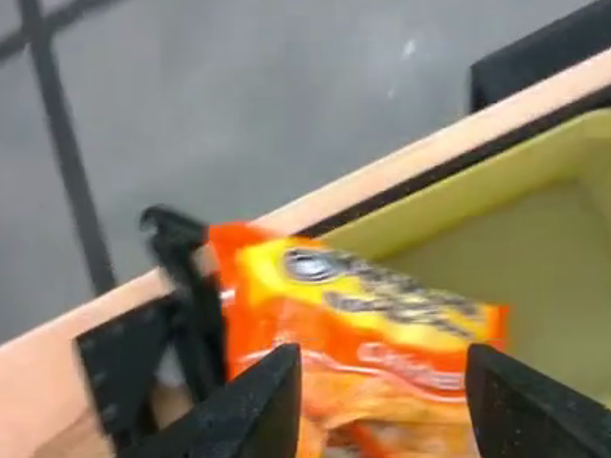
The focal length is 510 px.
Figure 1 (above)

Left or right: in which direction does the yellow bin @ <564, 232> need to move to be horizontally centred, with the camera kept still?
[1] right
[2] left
2
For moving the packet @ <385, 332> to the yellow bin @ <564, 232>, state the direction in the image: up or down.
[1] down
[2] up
2
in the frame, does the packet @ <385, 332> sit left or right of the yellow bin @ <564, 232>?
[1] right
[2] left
2
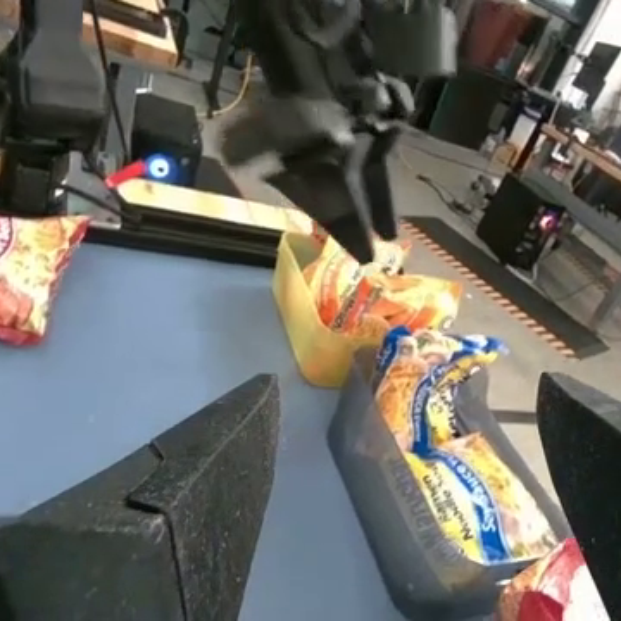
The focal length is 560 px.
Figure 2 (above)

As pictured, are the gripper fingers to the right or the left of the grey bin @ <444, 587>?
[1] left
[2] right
1
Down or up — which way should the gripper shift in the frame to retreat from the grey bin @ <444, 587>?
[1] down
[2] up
2
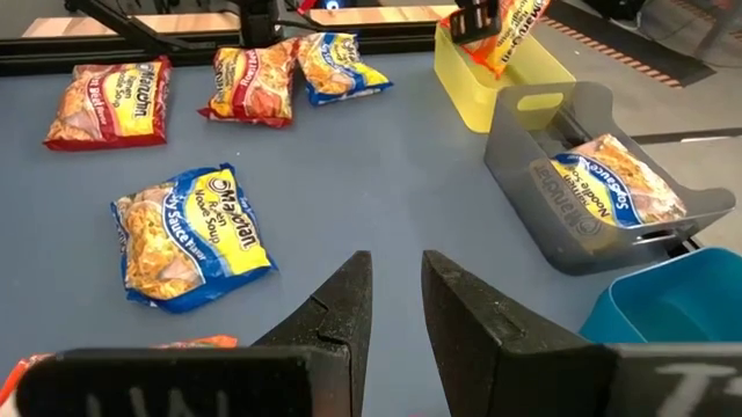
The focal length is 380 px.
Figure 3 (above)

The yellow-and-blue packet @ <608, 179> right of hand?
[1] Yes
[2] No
1
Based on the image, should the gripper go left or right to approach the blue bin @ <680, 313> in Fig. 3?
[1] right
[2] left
1
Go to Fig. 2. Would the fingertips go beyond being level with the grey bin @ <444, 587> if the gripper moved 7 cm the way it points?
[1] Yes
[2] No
2
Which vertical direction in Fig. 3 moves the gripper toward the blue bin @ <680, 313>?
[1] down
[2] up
1
